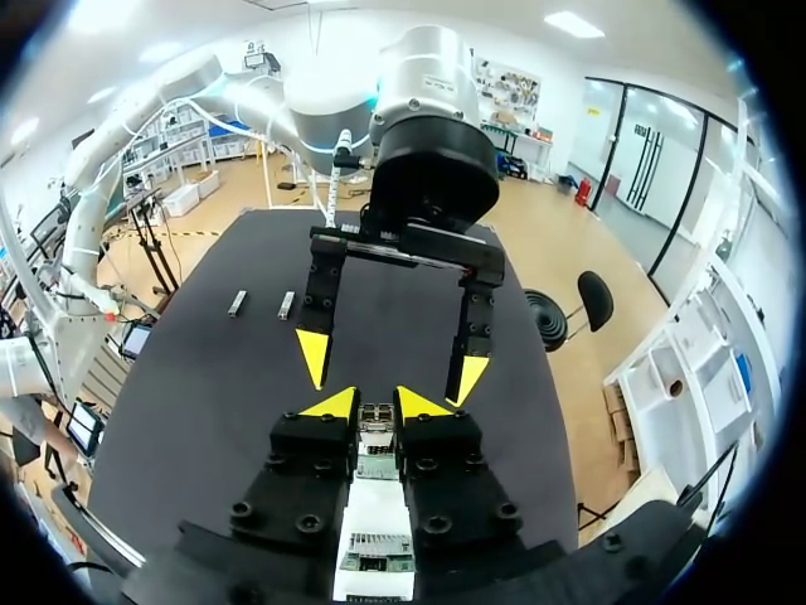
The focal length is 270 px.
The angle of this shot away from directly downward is 45 deg.
